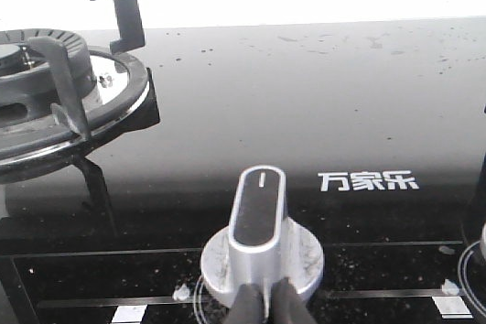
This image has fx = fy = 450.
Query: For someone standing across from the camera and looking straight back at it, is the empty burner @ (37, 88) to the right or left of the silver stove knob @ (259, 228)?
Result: right
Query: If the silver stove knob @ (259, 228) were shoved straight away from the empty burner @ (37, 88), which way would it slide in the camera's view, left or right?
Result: right
